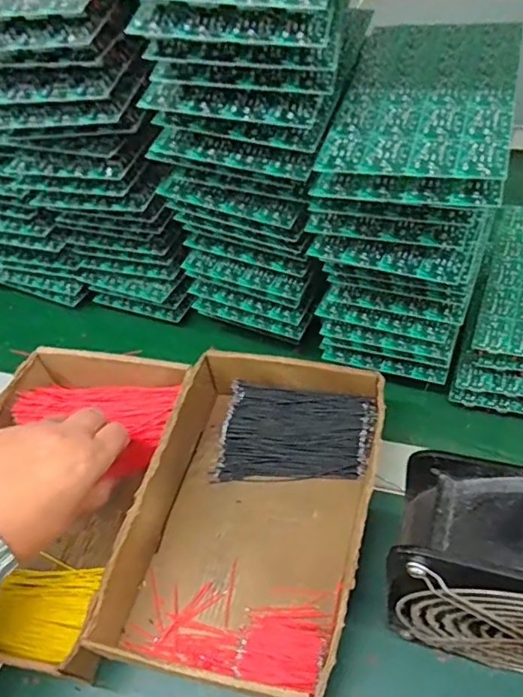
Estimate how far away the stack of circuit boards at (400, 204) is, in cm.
41.8
